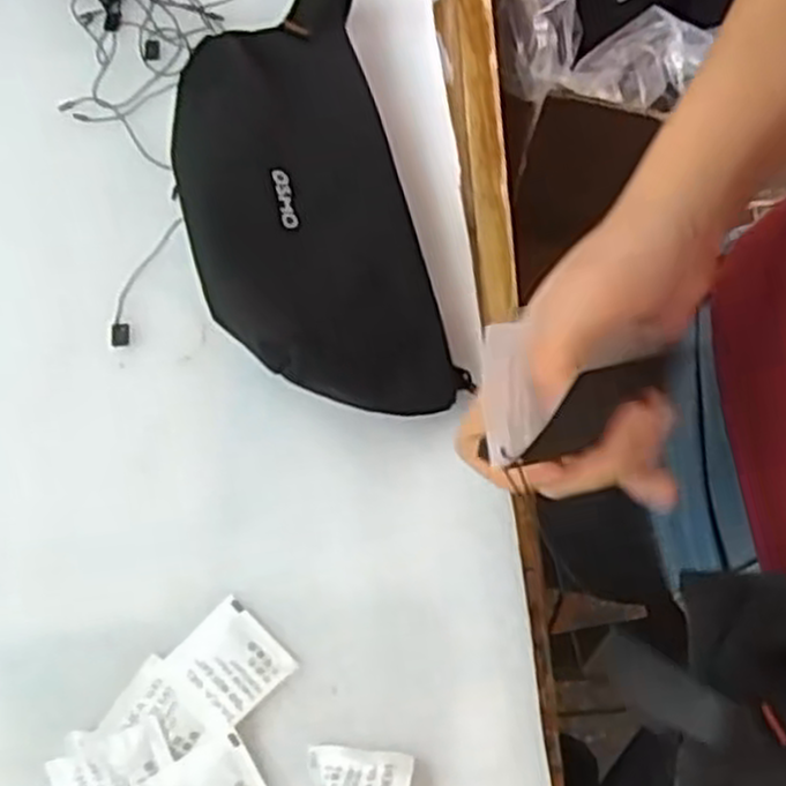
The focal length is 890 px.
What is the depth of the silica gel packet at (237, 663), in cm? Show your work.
Endpoints: (187, 706), (267, 628)
Physical span ≈ 4.5 cm
Span in pixels = sqrt((267 - 187)^2 + (706 - 628)^2) = 112 px
Distance from the camera = focal length * physical span / span in pixels = 890 * 4.5 / 112 = 35.8 cm
